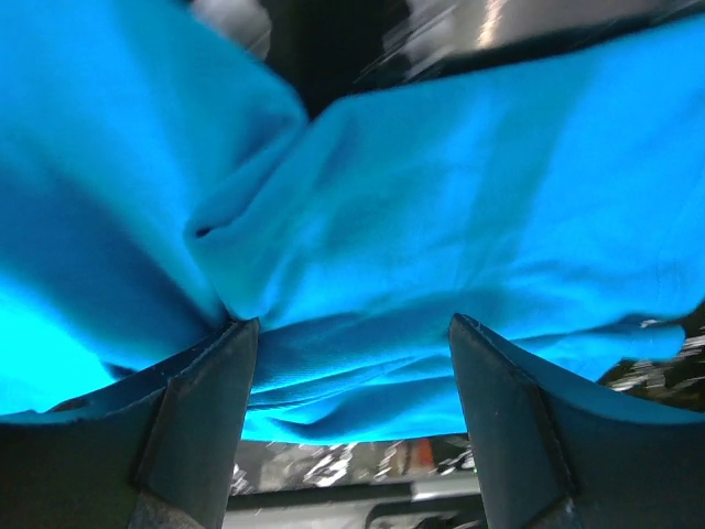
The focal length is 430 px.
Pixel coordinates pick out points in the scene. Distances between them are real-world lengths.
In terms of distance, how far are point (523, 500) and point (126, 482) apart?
2.93 inches

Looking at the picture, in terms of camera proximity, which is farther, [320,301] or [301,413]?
[301,413]

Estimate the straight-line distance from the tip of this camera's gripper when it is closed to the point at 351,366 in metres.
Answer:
0.018

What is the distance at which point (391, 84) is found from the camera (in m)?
0.098

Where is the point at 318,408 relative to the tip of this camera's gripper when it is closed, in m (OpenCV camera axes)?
(-0.015, 0.041, 0.038)

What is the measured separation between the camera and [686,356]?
20.9 cm

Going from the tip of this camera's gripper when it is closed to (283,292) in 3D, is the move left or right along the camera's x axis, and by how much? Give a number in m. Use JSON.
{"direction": "left", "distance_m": 0.021}

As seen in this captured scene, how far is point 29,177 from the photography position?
99 mm

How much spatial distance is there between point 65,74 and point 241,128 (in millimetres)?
35

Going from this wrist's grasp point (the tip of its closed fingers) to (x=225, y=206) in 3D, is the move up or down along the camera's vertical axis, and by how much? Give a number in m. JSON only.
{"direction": "up", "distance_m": 0.035}

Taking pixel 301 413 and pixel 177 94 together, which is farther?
pixel 301 413

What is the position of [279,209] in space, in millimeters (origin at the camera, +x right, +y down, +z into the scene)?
(-20, -15, 111)

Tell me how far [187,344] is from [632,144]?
14.4cm

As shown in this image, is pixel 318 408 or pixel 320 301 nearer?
pixel 320 301

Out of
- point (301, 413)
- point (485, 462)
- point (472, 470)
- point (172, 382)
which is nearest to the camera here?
point (172, 382)

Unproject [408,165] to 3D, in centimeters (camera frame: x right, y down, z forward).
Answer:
(1.3, -2.6, 11.0)

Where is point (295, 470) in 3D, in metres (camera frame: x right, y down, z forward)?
(-0.037, 0.122, 0.261)

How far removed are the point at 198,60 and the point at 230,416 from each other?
0.293 feet

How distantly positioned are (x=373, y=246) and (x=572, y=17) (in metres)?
0.073

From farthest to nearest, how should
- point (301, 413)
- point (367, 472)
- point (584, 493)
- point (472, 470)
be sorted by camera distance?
point (472, 470) → point (367, 472) → point (301, 413) → point (584, 493)

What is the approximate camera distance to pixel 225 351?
0.377 ft

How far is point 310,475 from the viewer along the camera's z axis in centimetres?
27.1

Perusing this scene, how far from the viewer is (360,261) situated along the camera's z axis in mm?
131

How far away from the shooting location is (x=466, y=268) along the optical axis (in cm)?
14.2

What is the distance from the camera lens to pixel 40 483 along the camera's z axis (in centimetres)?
5.3

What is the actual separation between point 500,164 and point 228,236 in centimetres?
7.4

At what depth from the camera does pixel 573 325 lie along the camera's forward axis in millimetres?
167
